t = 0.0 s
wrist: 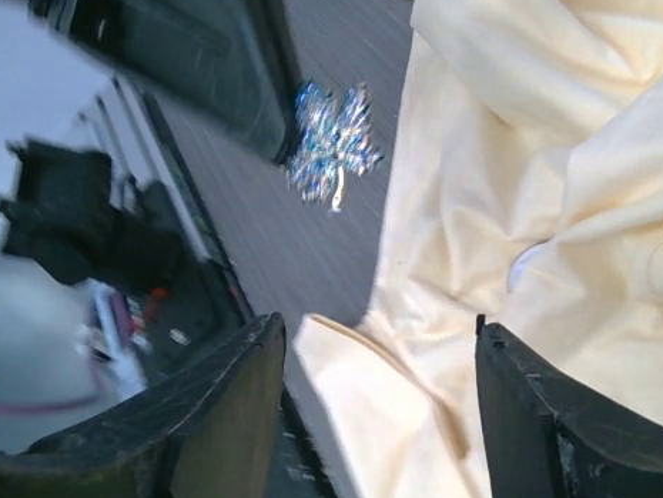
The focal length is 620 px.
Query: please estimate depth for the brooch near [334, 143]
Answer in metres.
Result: 0.187 m
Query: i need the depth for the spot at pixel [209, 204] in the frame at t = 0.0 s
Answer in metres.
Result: 0.568 m
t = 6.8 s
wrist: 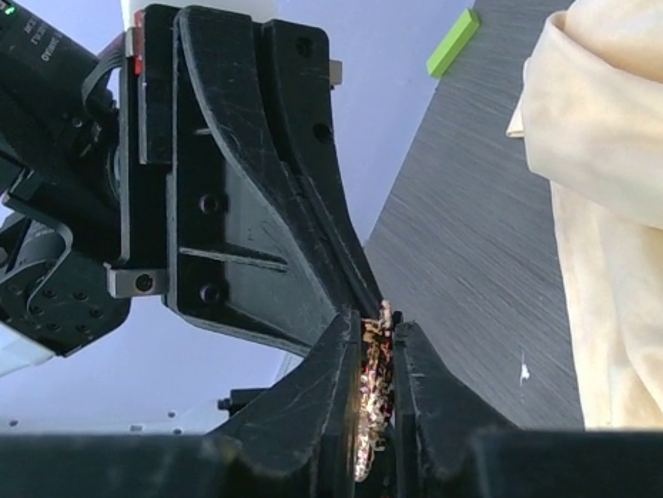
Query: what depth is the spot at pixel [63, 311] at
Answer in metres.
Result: 0.313 m
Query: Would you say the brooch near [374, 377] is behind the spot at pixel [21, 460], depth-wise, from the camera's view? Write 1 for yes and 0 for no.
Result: 1
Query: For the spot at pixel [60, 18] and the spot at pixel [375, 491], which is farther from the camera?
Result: The spot at pixel [60, 18]
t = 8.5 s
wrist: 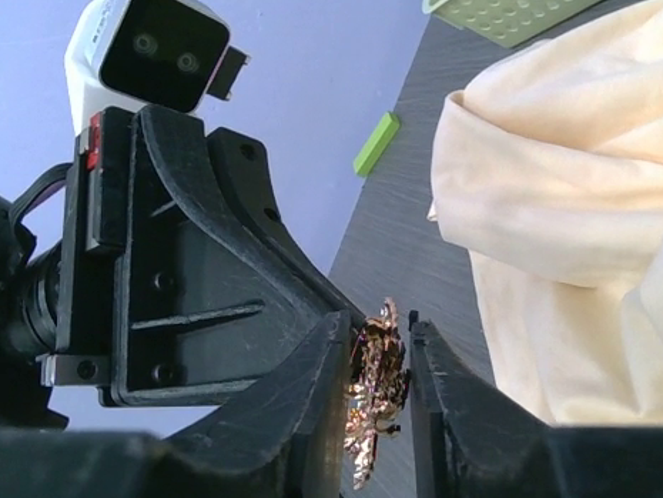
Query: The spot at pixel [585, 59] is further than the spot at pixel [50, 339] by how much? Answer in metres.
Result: 0.090 m
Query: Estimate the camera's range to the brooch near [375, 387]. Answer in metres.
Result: 0.149 m
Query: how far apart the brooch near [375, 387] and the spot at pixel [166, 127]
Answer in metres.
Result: 0.120 m
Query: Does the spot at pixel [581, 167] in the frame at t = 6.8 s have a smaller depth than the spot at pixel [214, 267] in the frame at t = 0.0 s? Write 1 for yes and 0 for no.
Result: 1
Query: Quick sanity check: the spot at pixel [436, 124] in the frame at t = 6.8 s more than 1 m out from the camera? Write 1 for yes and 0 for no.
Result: 0
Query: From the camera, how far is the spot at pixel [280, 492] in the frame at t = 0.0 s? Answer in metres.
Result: 0.402 m
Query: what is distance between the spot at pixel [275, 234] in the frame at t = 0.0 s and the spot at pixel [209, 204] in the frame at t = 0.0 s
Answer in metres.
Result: 0.098 m
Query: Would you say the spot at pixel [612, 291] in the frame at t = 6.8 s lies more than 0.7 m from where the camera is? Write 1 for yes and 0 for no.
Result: 0
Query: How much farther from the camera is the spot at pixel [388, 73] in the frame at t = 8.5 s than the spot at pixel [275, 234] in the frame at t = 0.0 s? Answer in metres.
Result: 0.250 m
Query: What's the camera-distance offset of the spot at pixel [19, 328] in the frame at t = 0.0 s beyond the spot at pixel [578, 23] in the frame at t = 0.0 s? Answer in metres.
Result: 0.322 m
